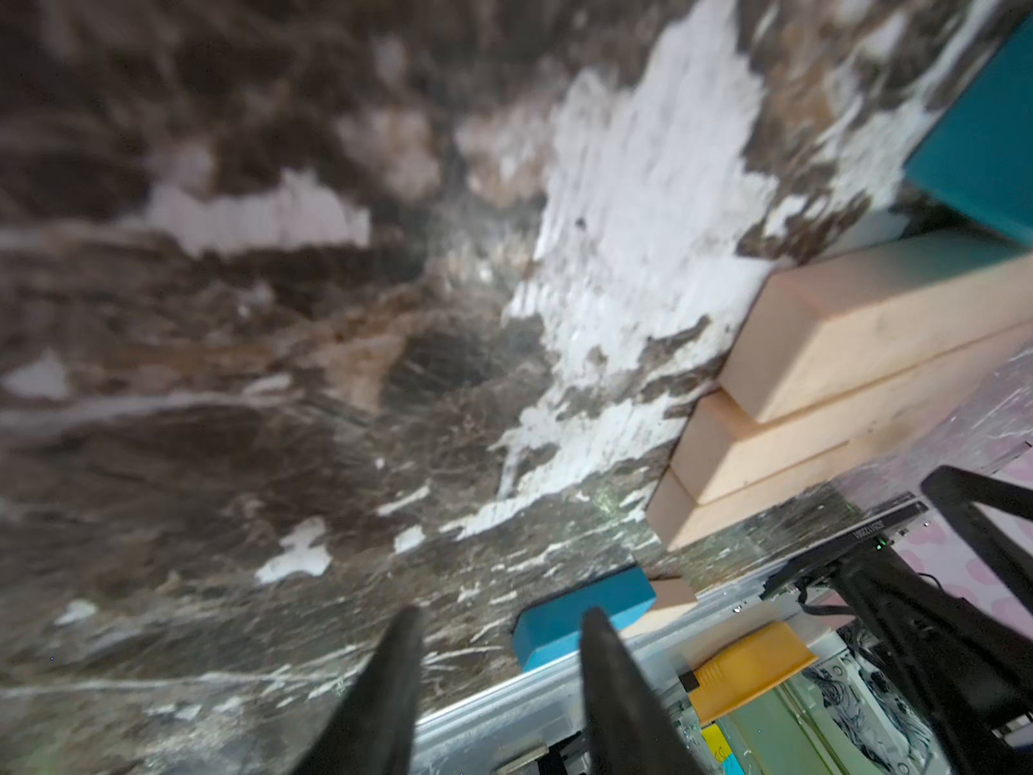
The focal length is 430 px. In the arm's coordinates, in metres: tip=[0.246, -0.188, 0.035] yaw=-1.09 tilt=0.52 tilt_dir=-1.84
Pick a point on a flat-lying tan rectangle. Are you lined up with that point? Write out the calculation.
Flat-lying tan rectangle: pixel (849, 318)
Going straight down, the gripper lands at: (465, 530)
Offset right in the image ≈ 0.074 m
Offset up in the image ≈ 0.053 m
Image right, in the arm's axes = (cos(yaw), sin(yaw)) = (cos(-1.09), sin(-1.09)) = (0.462, -0.887)
Image up, in the arm's axes = (-sin(yaw), cos(yaw)) = (0.887, 0.462)
Move = offset right × image right + offset up × image up = 0.074 × (0.462, -0.887) + 0.053 × (0.887, 0.462) = (0.081, -0.041) m
Goal = tip + move = (0.246, -0.188) + (0.081, -0.041) = (0.327, -0.229) m
Distance to move = √(0.081² + (-0.041)²) = 0.091 m
Lined up (within 0.02 m)? 0.091 ≥ 0.02, so no
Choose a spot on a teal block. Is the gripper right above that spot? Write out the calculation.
Teal block: pixel (547, 625)
Going straight down, the gripper lands at: (465, 530)
Offset right in the image ≈ 0.025 m
Offset up in the image ≈ -0.081 m
Image right, in the arm's axes = (cos(yaw), sin(yaw)) = (cos(-1.09), sin(-1.09)) = (0.462, -0.887)
Image up, in the arm's axes = (-sin(yaw), cos(yaw)) = (0.887, 0.462)
Move = offset right × image right + offset up × image up = 0.025 × (0.462, -0.887) + (-0.081) × (0.887, 0.462) = (-0.060, -0.060) m
Goal = tip + move = (0.246, -0.188) + (-0.060, -0.060) = (0.186, -0.248) m
Distance to move = √((-0.060)² + (-0.060)²) = 0.085 m
Lined up (within 0.02 m)? 0.085 ≥ 0.02, so no
